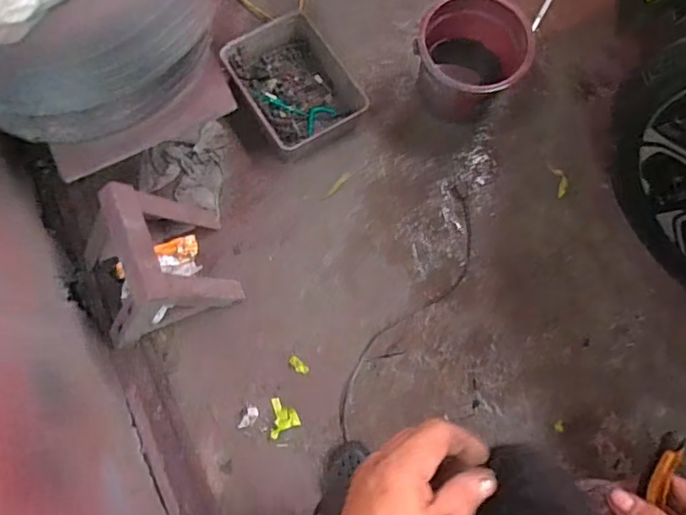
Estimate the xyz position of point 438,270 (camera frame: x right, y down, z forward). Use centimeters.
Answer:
(25.6, 3.6, 137.7)

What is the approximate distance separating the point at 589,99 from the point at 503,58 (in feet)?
0.845

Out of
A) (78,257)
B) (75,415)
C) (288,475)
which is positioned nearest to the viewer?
(75,415)

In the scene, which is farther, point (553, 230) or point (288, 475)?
point (553, 230)

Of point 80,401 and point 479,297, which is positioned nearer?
point 80,401

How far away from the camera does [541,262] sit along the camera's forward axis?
4.555ft

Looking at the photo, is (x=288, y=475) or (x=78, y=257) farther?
(x=78, y=257)

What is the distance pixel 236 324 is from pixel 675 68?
1.136 m

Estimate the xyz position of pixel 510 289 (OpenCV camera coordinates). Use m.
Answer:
(0.450, 0.086, 1.381)

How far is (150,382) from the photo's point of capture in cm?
126.0

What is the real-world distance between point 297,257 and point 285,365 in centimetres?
29.4

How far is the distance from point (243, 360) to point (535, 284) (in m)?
0.803

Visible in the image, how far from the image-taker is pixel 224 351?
131.0 cm

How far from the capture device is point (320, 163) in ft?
4.713

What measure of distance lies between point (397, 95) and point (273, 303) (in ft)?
2.357

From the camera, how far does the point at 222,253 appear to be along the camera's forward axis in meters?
1.339

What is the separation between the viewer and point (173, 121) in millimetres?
1137

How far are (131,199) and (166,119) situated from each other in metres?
0.209

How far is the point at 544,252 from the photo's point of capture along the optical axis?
4.584 ft

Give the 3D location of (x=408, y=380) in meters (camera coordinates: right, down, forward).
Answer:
(0.167, 0.314, 1.293)

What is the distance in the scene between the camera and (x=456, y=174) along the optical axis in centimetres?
142.0

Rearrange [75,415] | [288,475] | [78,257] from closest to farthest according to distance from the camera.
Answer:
[75,415], [288,475], [78,257]

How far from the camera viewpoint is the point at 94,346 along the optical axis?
48.62 inches
